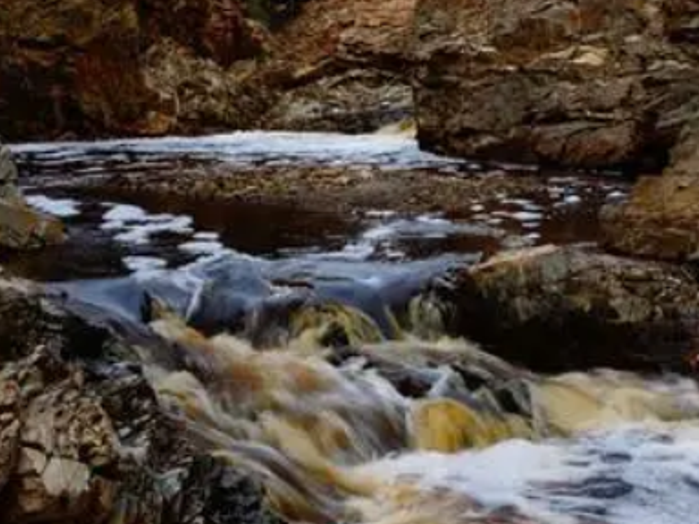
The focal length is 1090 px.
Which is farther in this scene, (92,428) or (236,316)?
(236,316)

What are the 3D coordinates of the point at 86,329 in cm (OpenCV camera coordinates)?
(-149, 38, 637)

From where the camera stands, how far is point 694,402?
707cm

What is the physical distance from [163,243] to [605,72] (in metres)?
10.5

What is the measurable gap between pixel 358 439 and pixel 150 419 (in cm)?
164

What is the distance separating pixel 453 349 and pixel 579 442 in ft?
4.77

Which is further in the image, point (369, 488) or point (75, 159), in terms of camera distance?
point (75, 159)

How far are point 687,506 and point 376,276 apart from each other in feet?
13.4

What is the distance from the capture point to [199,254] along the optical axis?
10.2 m

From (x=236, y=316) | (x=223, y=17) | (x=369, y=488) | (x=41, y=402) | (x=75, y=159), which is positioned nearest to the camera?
(x=41, y=402)

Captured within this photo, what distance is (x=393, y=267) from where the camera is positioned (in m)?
9.78

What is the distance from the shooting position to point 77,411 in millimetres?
4427

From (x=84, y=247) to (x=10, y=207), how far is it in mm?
764

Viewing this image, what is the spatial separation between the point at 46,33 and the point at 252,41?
27.6ft

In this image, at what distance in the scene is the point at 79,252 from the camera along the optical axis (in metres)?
10.1

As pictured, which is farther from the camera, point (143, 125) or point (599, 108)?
point (143, 125)

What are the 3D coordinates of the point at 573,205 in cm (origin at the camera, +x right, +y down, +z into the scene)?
(288, -73, 1381)

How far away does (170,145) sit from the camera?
2092 centimetres

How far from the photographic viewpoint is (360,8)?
3033 cm

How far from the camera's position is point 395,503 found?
5.83 metres

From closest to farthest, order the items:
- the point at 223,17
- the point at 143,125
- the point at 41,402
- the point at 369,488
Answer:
the point at 41,402, the point at 369,488, the point at 143,125, the point at 223,17

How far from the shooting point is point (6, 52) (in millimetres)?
20677

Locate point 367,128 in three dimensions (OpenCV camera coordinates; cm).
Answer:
(43, -307, 2489)
